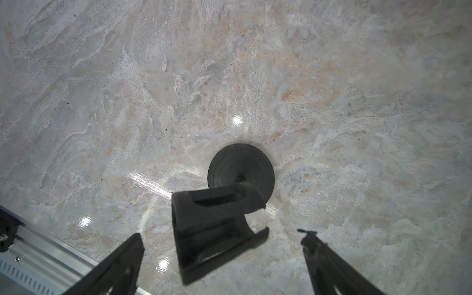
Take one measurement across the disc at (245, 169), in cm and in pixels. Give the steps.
True size ≈ 10.9 cm
Edges: (211, 161), (274, 177)
Size in pixels = √((274 - 211)² + (177 - 161)²) = 65 px
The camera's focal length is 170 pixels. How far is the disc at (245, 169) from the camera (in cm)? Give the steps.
Distance = focal length × true size / size in pixels = 170 × 10.9 / 65 = 28.5 cm
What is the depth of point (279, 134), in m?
0.283
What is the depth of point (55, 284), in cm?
33.5
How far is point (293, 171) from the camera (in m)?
0.285
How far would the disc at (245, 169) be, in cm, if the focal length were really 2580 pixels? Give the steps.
Distance = focal length × true size / size in pixels = 2580 × 10.9 / 65 = 432.6 cm
